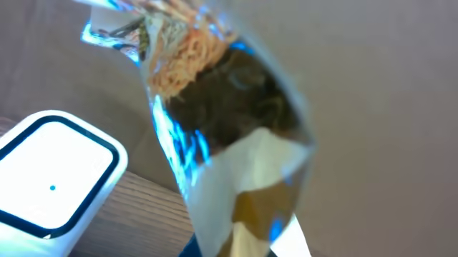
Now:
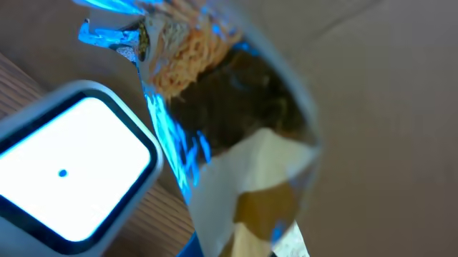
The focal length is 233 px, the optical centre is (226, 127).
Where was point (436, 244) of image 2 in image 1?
out of view
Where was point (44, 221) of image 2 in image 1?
[22, 216]
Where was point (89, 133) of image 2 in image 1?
[52, 148]
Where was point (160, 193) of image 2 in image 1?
[159, 193]
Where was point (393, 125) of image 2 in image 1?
[342, 67]
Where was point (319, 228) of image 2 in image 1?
[327, 192]
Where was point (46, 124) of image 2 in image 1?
[15, 148]
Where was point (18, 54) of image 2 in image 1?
[12, 110]
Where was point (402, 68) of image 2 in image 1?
[320, 12]
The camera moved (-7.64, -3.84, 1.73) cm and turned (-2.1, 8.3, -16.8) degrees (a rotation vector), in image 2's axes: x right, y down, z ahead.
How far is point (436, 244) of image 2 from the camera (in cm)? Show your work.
Match in image 1: out of view, so can't triangulate
Estimated depth ≈ 38.1 cm
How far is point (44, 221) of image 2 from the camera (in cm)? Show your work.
Match in image 1: (22, 216)
Lens distortion: small
Without the rotation = (22, 216) rotated by (2.1, -8.3, 16.8) degrees = (-64, 143)
Disparity in x = -64 - 44 = -108 px
Pixels from centre = -64 - 226 = -290 px
Depth = (focal length * move right - pixels from centre * move ahead) / disparity = (233 * (-7.64) - (-290) * 1.73) / (-108) = (-1780.12 - (-501.7)) / (-108) = -1278.42 / (-108) = 11.8 cm
